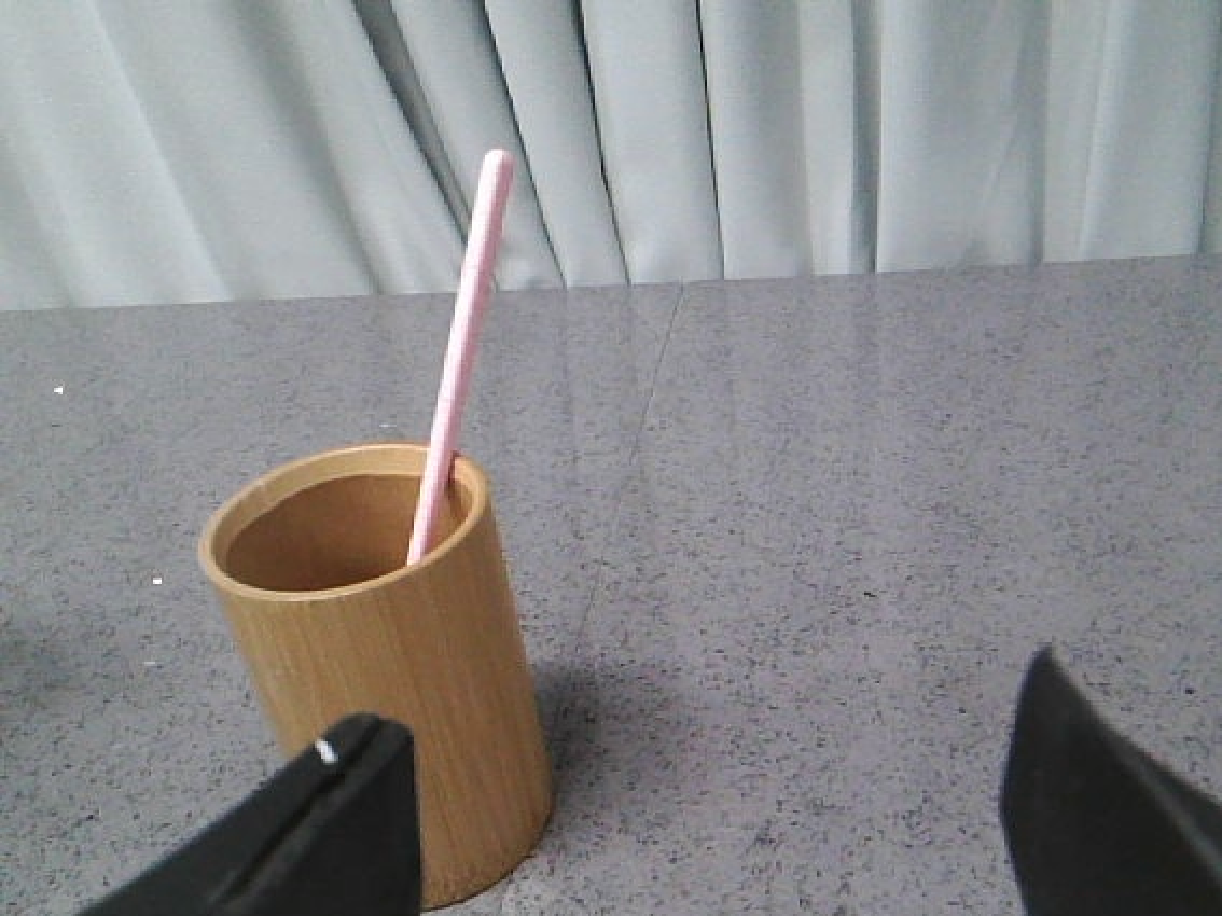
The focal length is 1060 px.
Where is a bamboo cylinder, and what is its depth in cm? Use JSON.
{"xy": [348, 630], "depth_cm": 28.2}
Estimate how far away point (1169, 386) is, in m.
0.579
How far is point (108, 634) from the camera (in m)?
0.487
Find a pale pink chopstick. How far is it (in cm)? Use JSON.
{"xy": [496, 177], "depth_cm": 31.5}
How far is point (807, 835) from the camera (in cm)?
35.6
